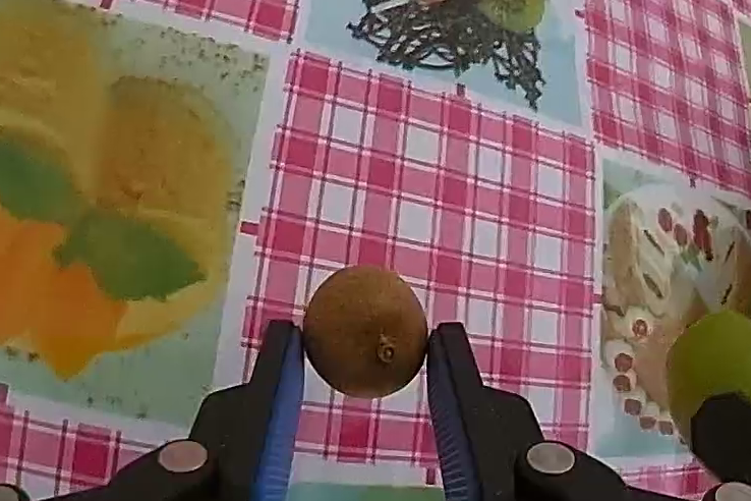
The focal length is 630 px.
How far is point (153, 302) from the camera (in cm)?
15.5
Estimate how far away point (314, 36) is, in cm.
20.0
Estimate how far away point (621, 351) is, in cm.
20.6
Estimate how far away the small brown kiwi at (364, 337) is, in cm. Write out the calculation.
Actual size ≈ 2.5 cm
Edges: (364, 266), (364, 397)
Size in the image = 397 − 266 = 131 px
Distance = focal length × actual size / size in the image = 630 × 2.5 / 131 = 12.0 cm
